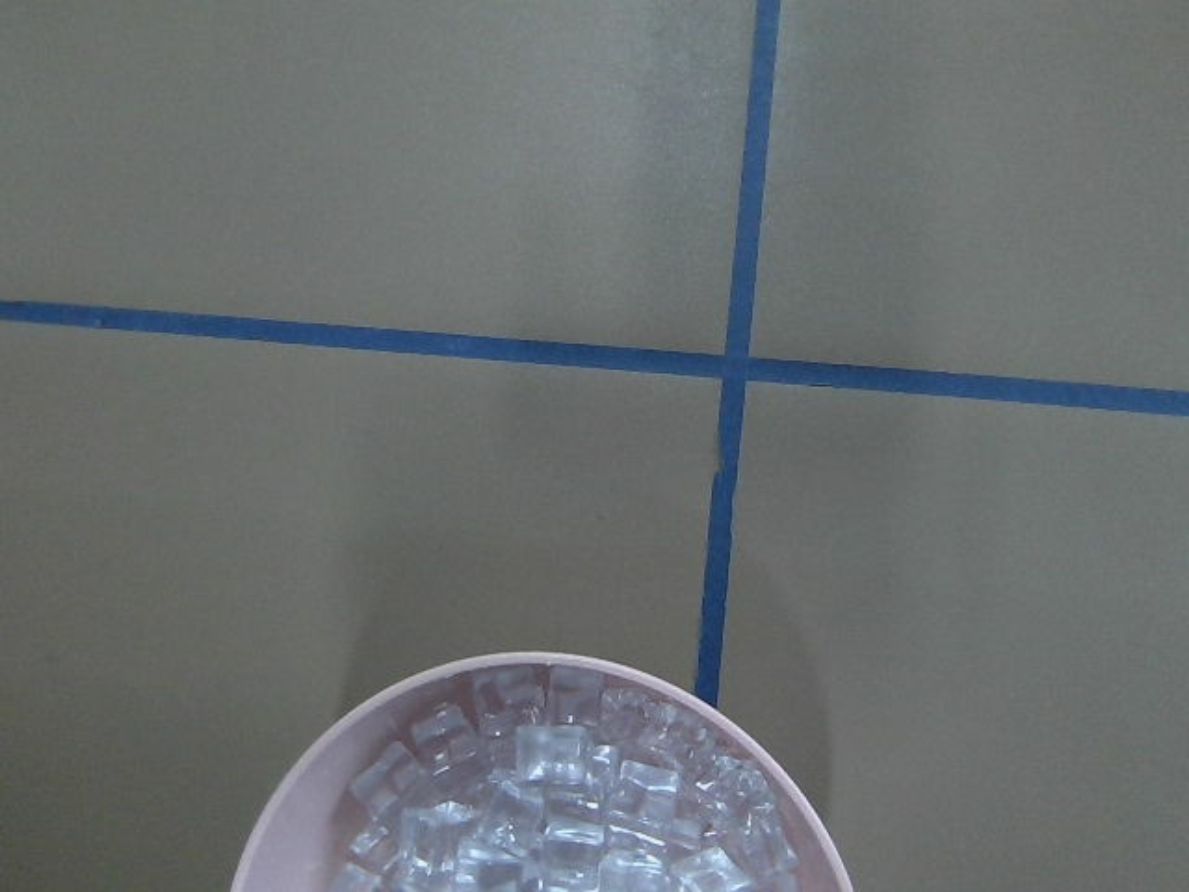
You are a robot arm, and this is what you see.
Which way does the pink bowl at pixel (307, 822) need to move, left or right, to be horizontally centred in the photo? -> Right
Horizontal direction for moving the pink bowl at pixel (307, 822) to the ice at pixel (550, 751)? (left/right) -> Right
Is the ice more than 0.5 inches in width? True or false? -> True
